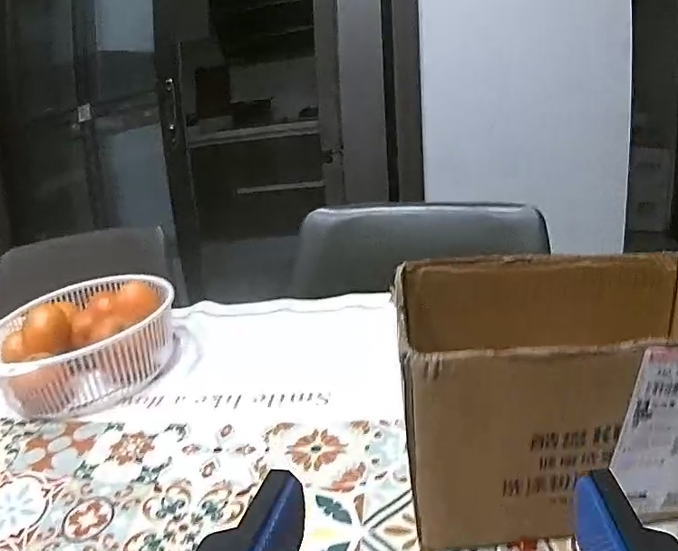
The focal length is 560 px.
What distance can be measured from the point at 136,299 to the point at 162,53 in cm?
118.5

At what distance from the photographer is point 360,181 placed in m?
1.70

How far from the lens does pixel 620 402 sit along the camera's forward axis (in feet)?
0.89

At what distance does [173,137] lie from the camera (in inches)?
64.41

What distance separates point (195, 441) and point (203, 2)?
3.57 meters

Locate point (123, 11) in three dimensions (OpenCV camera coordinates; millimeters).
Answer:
(-711, -842, 1546)

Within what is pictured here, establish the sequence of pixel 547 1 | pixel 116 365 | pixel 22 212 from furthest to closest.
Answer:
pixel 22 212
pixel 547 1
pixel 116 365

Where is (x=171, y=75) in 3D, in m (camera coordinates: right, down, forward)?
(-0.521, -0.606, 1.569)

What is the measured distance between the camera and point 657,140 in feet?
10.52

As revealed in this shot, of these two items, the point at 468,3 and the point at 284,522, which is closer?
the point at 284,522

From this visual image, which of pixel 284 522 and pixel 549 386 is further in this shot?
pixel 549 386

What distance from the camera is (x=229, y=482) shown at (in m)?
0.42

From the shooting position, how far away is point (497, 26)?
4.372ft

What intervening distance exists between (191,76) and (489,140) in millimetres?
2786

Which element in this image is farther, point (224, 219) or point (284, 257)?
point (224, 219)

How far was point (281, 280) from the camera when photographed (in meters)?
2.90

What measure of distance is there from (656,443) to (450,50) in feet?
4.27

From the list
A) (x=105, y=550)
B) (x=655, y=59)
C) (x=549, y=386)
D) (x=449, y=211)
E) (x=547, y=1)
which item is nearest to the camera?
(x=549, y=386)

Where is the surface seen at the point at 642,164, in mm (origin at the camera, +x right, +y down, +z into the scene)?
(1906, -765, 3159)

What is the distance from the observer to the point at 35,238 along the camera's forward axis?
1.86 meters

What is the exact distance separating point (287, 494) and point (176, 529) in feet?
1.06

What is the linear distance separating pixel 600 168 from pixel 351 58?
0.79 m

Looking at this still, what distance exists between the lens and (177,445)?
1.570ft
